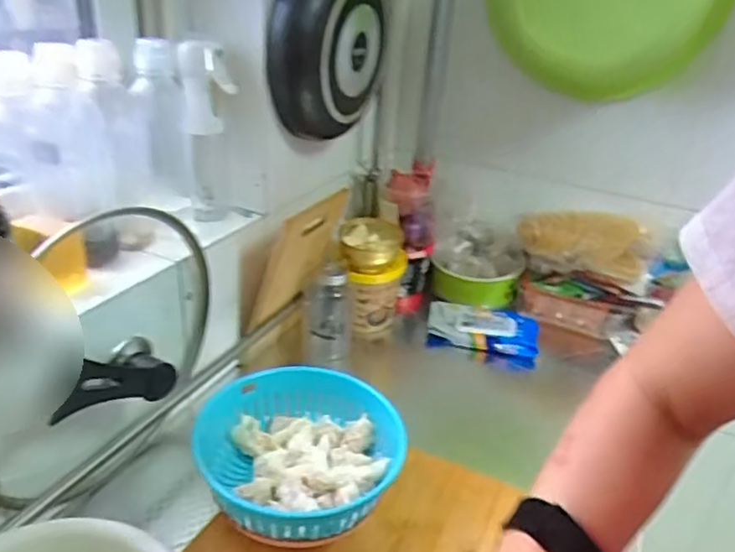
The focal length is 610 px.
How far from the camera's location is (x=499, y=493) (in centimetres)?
71.0

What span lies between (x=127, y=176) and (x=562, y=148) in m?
0.67

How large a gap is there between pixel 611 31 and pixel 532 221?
1.298ft

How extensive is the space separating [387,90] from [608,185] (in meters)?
0.41

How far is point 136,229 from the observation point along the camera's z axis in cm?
74.9

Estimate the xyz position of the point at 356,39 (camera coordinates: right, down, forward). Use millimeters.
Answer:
(-14, -310, 806)

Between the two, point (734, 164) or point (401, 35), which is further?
point (734, 164)

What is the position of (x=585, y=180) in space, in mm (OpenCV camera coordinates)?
(369, -161, 1034)

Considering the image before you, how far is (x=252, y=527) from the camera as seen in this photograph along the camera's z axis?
0.59 m

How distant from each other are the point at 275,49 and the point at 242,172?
0.18 m

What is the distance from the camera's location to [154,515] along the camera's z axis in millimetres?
774

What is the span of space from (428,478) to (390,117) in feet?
2.01

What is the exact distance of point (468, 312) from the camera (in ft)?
3.48

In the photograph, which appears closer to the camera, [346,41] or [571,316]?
[346,41]

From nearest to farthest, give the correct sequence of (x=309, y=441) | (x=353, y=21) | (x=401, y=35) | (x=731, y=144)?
(x=309, y=441)
(x=353, y=21)
(x=401, y=35)
(x=731, y=144)

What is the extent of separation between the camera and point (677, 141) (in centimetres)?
102.0

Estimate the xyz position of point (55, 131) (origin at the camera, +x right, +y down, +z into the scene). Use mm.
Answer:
(-309, -143, 611)

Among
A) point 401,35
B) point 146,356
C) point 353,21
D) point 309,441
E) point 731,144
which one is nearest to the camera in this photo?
point 146,356

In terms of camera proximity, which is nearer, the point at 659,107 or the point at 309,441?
the point at 309,441

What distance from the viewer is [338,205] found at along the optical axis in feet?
2.83

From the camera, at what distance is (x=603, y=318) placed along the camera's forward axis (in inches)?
40.79

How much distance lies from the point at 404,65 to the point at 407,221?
25.3 centimetres

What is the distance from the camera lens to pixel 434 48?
106.0 cm
